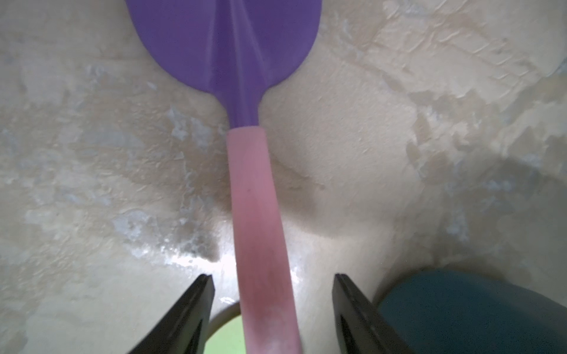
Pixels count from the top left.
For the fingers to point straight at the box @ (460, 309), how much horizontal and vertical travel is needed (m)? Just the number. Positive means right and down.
[0.088, 0.008]
